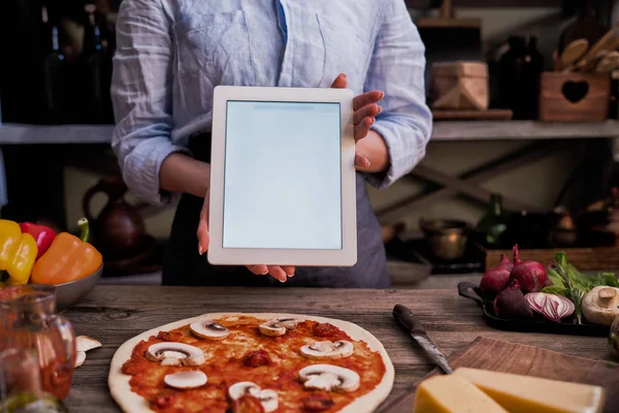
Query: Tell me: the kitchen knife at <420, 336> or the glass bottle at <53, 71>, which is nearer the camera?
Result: The kitchen knife is nearer the lens.
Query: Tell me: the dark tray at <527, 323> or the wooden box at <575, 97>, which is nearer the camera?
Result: The dark tray is nearer the lens.
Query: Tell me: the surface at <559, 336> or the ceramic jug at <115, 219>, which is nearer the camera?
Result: The surface at <559, 336> is nearer the lens.
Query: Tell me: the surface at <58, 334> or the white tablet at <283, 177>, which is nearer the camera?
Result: The surface at <58, 334> is nearer the lens.
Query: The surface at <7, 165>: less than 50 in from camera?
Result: no
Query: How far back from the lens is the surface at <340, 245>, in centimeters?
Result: About 121.1 cm.
